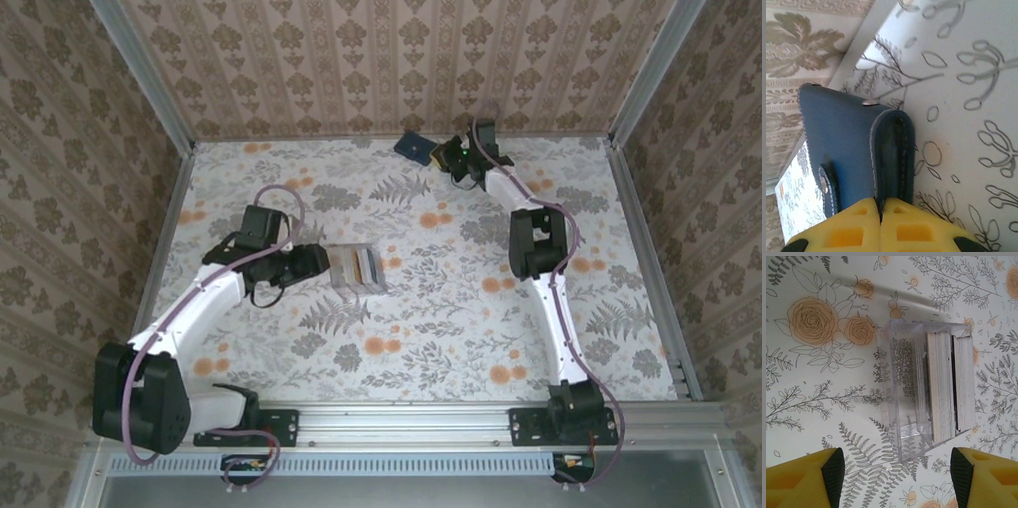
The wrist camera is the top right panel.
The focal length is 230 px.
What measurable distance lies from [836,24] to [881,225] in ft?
0.391

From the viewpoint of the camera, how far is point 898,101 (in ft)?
0.307

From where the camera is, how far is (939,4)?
0.069m

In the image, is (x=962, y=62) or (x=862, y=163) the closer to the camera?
(x=962, y=62)

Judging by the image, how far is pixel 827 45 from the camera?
0.156 m

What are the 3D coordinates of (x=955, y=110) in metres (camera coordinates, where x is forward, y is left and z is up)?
(0.070, -0.019, 0.005)

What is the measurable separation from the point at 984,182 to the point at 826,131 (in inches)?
3.38

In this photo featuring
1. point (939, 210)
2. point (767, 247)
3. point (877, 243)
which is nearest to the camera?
point (877, 243)

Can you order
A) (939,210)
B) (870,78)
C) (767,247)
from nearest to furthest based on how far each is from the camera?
(939,210), (870,78), (767,247)

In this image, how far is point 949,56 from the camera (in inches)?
2.72

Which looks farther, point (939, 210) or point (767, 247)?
point (767, 247)

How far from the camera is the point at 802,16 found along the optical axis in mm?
124

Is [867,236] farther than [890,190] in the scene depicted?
No

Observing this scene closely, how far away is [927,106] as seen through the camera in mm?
80

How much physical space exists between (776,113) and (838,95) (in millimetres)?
161

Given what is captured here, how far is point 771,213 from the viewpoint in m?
0.663

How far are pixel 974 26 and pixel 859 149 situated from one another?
2.35 inches

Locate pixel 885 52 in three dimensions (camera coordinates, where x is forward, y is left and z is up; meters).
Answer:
(0.096, 0.003, 0.030)

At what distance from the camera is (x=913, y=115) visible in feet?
0.286

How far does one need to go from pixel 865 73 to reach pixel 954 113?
56 millimetres

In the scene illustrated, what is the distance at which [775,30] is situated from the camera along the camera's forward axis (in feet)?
0.419

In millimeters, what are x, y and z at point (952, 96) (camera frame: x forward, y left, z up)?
(71, -18, 9)

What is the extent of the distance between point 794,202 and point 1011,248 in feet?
1.197
